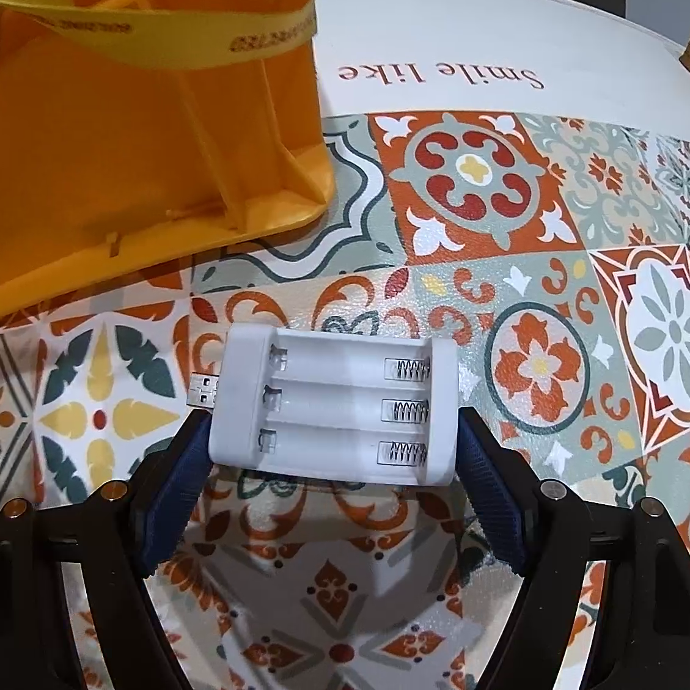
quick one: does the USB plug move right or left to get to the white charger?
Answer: Right.
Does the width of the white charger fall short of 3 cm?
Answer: No.
